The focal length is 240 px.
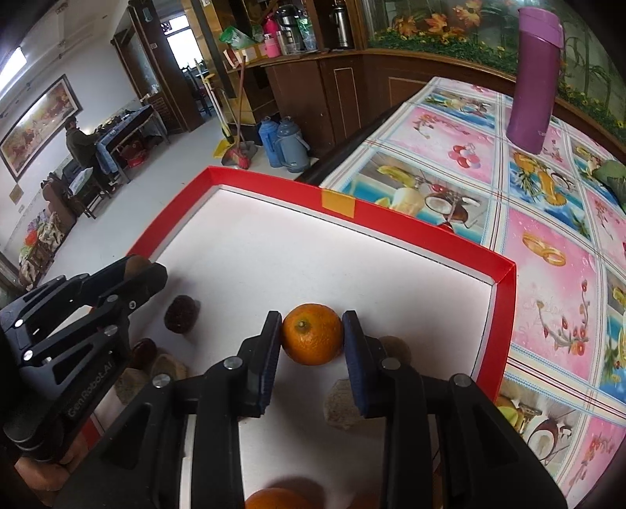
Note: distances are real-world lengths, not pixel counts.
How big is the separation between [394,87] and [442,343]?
4.343 feet

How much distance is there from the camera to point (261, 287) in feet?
0.507

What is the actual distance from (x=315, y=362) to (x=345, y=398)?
0.073ft

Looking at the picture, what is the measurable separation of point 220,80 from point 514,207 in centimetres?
212.9

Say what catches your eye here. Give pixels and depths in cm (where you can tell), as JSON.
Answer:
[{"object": "orange", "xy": [312, 339], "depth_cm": 10.3}, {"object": "wrinkled dark fruit", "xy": [181, 313], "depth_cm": 13.6}, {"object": "pink picture cloth", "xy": [548, 219]}]

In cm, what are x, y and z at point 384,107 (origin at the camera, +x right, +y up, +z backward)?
(41.8, 85.0, -111.9)

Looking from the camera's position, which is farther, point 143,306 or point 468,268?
point 143,306

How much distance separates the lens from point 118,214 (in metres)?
1.999

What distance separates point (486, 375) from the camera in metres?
0.090

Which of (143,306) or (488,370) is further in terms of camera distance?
(143,306)

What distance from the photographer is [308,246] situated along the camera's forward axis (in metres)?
0.167

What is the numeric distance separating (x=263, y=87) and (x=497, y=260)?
2.061m

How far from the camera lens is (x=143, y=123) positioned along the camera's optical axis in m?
2.315

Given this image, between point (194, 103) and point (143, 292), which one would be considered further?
point (194, 103)

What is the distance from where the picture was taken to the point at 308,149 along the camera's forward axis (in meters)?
1.454

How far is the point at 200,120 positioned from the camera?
289.7cm

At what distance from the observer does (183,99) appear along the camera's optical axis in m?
2.517

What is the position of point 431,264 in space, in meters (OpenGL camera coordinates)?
(0.079, -0.004, -0.143)
